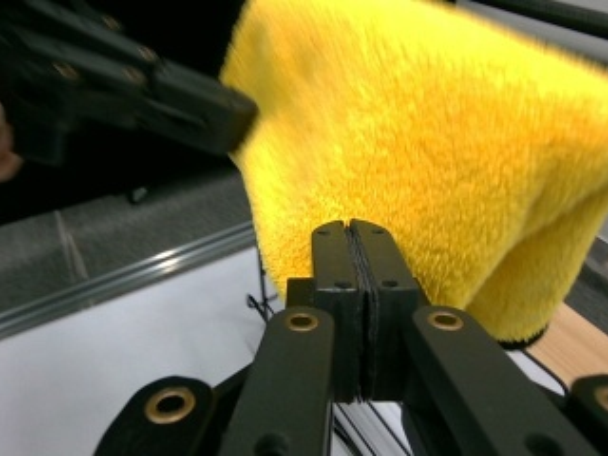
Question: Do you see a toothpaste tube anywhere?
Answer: No

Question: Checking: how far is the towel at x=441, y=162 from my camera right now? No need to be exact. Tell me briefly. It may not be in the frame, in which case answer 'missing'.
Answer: 112 mm or so.

